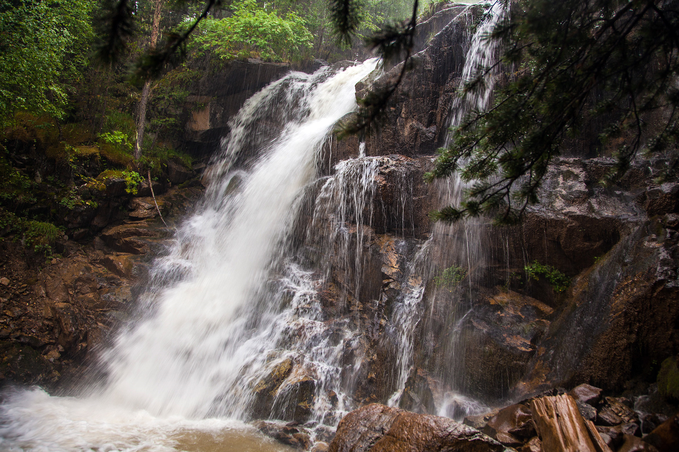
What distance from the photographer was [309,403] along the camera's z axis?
6.07 meters

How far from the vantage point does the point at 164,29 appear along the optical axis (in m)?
14.6

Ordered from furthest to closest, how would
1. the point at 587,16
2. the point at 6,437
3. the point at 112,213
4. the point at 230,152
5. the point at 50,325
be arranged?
the point at 230,152 > the point at 112,213 > the point at 50,325 > the point at 6,437 > the point at 587,16

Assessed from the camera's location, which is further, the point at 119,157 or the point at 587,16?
the point at 119,157

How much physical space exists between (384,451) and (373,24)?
73.0ft

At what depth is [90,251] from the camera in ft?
31.1

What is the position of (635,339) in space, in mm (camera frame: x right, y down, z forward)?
(3827, 1464, 4188)

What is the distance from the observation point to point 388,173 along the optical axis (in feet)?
27.4

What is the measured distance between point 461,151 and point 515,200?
27.9 inches

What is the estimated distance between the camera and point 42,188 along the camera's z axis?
939 cm

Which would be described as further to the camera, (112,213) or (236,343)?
(112,213)

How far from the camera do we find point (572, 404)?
11.6 ft

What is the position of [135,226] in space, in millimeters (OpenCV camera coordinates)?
(-6538, 17, 10375)

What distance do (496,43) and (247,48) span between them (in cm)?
1179

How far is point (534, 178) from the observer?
282cm

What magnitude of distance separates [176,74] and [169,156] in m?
4.37

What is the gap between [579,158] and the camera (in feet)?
22.9

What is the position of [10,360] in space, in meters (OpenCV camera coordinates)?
(-6.74, 2.76, 6.64)

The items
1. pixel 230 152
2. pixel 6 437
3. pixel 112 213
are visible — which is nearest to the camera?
pixel 6 437

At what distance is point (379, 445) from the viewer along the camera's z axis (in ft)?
11.5

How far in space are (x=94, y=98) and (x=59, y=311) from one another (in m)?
8.19

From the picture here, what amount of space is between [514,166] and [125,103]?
15.3 metres

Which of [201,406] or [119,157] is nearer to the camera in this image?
[201,406]
